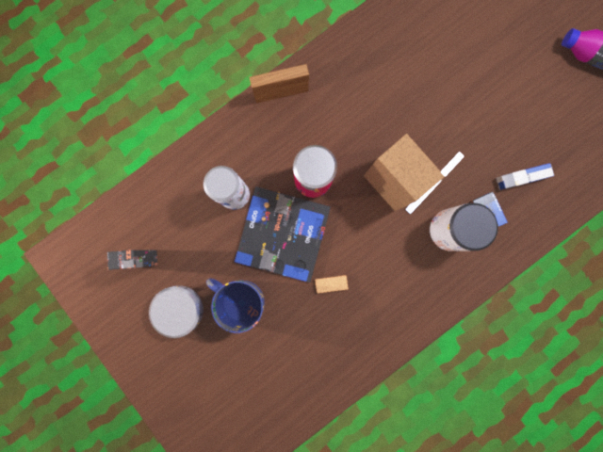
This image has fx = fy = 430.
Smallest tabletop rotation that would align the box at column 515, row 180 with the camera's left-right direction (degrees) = 15°
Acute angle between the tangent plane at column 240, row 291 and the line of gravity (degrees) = 90°
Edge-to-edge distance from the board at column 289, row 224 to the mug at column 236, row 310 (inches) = 1 inch
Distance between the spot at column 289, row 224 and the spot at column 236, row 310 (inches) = 7 inches
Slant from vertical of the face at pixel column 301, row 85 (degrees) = 0°
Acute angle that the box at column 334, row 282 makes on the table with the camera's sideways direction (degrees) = 7°
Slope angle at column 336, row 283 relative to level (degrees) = 0°
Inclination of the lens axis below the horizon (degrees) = 87°
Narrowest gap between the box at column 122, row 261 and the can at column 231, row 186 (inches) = 6 inches
